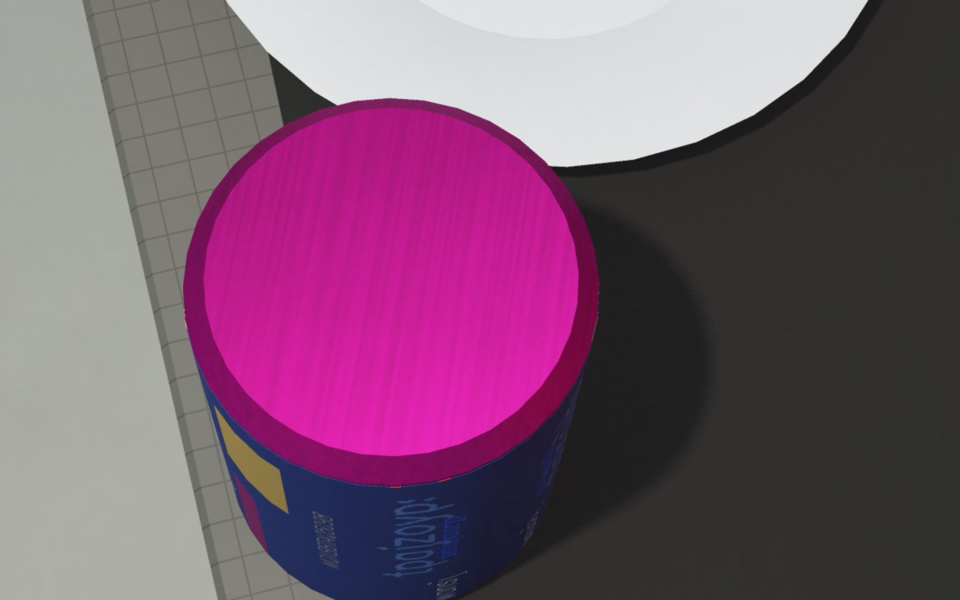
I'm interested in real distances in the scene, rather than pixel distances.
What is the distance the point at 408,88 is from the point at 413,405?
0.485 feet

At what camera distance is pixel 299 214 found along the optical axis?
1.132 ft

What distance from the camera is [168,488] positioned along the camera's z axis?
112.4 cm

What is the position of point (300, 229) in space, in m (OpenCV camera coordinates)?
(-0.032, -0.013, 0.344)

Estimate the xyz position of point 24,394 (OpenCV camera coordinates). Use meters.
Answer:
(-0.268, 0.055, 1.141)

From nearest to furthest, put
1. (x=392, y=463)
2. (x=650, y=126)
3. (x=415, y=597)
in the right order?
(x=392, y=463)
(x=415, y=597)
(x=650, y=126)

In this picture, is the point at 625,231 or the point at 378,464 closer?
the point at 378,464

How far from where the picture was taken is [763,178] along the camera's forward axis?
473 millimetres

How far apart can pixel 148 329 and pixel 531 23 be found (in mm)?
714

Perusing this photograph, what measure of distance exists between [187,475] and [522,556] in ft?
2.344

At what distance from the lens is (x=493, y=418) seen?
1.092ft

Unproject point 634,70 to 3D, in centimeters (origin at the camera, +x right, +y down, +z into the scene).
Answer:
(3.8, -5.6, 47.0)

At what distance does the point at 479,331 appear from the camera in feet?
1.110

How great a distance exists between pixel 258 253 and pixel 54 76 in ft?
2.994

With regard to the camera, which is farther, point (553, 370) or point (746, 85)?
point (746, 85)

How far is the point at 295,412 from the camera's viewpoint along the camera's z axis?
33.2 cm

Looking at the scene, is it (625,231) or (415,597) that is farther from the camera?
(625,231)

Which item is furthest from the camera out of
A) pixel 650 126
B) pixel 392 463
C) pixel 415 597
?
pixel 650 126

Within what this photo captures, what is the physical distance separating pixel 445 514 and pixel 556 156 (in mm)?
127

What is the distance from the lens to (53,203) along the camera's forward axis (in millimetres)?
1185

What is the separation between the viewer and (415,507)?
347mm

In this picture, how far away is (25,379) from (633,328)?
0.752m

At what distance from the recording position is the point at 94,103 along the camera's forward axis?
1.210 metres
